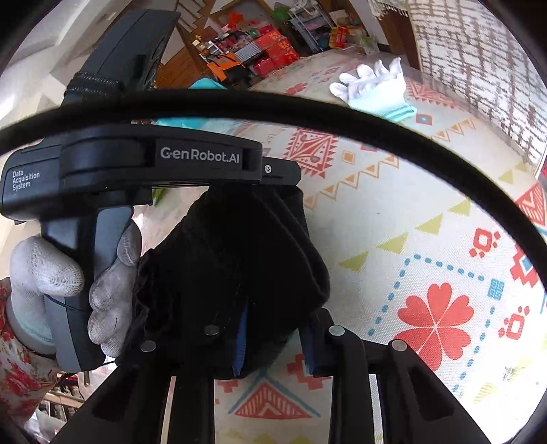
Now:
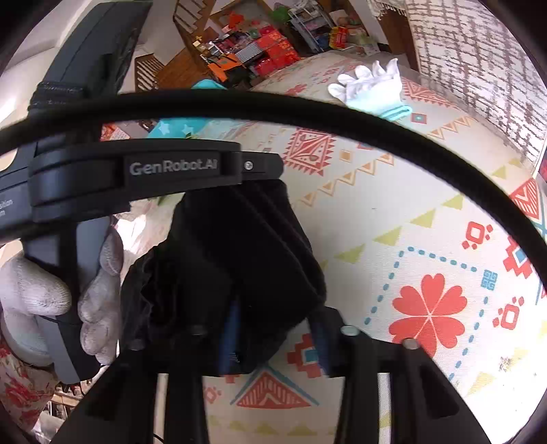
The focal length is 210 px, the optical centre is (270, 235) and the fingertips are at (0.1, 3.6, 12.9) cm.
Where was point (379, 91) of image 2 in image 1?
[382, 90]
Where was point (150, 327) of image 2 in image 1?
[147, 332]
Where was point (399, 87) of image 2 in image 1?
[403, 87]
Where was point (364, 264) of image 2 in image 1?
[368, 272]
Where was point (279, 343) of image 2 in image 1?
[279, 350]
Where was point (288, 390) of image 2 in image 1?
[288, 401]
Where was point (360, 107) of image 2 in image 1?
[362, 107]
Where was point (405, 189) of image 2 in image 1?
[411, 193]
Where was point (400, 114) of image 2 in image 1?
[405, 115]
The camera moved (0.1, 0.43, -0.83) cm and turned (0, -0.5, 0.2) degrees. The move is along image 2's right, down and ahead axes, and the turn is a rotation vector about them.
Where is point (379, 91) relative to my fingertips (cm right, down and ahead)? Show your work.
Same point in image 1: (382, 90)
Lens distortion: too large to triangulate
Depth ≈ 17.7 cm
Right of the camera ≈ 12.7 cm
Down from the camera ≈ -16.9 cm
From the fingertips = (right, down, depth) - fingertips = (12.7, -16.9, 17.7) - (0.1, 3.6, 12.9) = (12.6, -20.5, 4.8) cm
Between the fingers? no
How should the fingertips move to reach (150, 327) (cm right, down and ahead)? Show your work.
Same point in image 1: (147, 332)
Lens distortion: too large to triangulate
Depth ≈ 17.5 cm
Right of the camera ≈ -12.2 cm
Down from the camera ≈ 9.4 cm
From the fingertips = (right, down, depth) - fingertips = (-12.2, 9.4, 17.5) - (0.1, 3.6, 12.9) = (-12.3, 5.8, 4.6) cm
Between the fingers? no
